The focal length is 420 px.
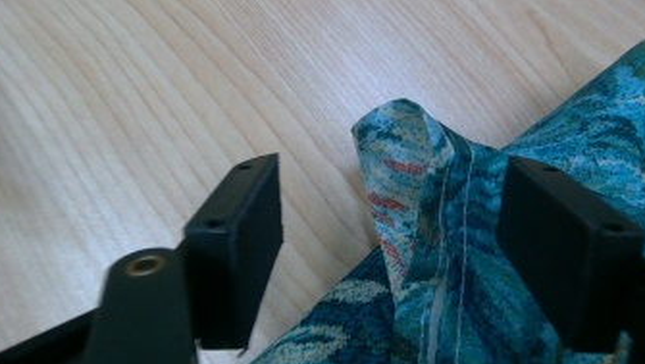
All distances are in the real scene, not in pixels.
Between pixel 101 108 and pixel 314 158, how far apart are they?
0.259 feet

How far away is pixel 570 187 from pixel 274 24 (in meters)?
0.122

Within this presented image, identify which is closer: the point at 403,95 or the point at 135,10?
the point at 403,95

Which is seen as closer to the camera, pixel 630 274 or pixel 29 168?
pixel 630 274

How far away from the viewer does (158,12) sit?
0.165 meters

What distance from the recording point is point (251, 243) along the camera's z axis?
77 millimetres

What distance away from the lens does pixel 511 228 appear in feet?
0.287

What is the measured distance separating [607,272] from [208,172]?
11.5 centimetres

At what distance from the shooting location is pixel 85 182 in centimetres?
14.3

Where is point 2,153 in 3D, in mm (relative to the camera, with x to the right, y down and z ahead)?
(-108, -10, 149)

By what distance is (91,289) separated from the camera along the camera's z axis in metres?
0.131

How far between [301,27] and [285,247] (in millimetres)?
83

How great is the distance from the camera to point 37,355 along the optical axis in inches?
2.52

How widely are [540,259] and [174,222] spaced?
10.6 centimetres

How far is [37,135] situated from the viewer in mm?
150

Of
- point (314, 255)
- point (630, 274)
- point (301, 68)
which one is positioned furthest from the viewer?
point (301, 68)

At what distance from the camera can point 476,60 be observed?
0.486 ft

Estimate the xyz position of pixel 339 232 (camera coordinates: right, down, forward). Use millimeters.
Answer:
(6, 16, 131)

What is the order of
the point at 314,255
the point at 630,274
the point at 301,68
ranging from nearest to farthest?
the point at 630,274 < the point at 314,255 < the point at 301,68

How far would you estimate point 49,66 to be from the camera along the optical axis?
0.160m

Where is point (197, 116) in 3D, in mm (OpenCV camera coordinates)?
(-43, -23, 148)

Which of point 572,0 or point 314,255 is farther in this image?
point 572,0

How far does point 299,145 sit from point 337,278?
46mm
